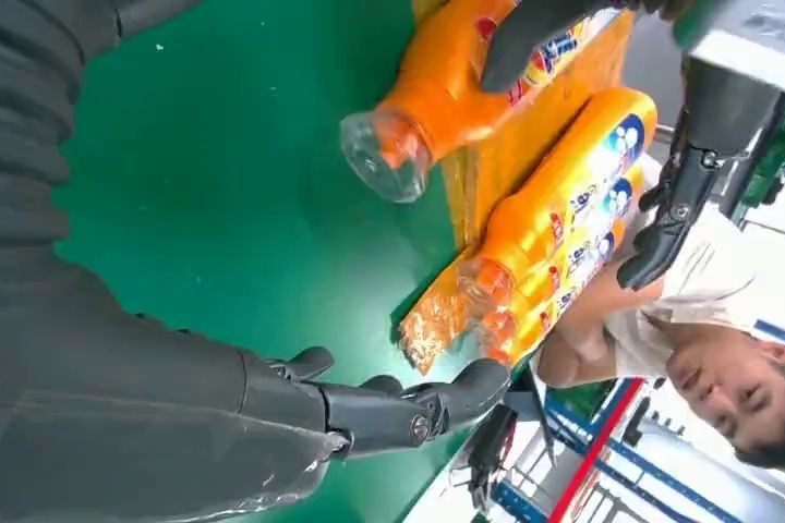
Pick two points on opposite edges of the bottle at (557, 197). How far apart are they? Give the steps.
True size: about 26.5 cm
Edge pixels: (468, 299), (647, 97)
Size in the image = sqrt((647 - 468)^2 + (299 - 97)^2) = 270 px
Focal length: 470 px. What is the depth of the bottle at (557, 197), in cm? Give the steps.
Distance from the camera = focal length * true size / size in the image = 470 * 26.5 / 270 = 46.1 cm
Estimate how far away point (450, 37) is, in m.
0.264
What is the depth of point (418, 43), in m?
0.276
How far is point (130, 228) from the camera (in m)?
0.220
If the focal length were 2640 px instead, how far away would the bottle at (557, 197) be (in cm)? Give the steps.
Distance from the camera = focal length * true size / size in the image = 2640 * 26.5 / 270 = 259.1 cm
